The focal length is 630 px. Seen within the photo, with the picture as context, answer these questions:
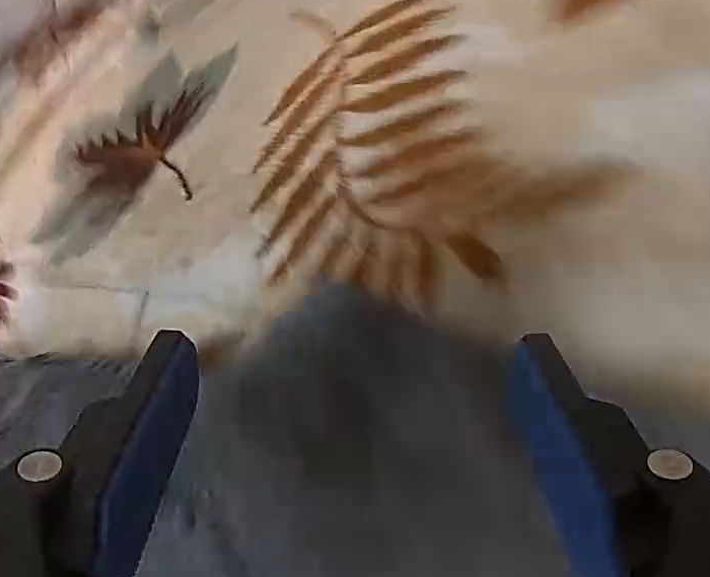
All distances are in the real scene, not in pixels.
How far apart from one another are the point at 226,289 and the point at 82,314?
0.346 ft

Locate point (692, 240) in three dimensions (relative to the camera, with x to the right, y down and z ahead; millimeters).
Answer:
(102, -11, 169)

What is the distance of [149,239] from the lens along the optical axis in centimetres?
30.6

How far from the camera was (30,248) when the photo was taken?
0.366 metres

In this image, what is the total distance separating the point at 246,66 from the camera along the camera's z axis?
0.992ft

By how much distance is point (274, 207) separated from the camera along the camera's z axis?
267 mm

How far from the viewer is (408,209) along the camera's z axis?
0.232 metres

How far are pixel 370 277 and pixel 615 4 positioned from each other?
0.460 feet

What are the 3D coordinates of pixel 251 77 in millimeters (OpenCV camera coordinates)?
(-53, -105, 300)

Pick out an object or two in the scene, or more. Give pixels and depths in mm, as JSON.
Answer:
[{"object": "pants", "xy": [357, 498], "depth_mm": 184}]

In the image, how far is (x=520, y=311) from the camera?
0.197 m

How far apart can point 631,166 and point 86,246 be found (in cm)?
28.4

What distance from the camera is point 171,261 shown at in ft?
0.961

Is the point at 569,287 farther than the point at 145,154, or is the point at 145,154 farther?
the point at 145,154

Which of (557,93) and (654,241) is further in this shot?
(557,93)

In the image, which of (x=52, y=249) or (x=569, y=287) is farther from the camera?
(x=52, y=249)

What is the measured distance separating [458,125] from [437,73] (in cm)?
2.8

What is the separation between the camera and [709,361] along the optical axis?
15.5 cm
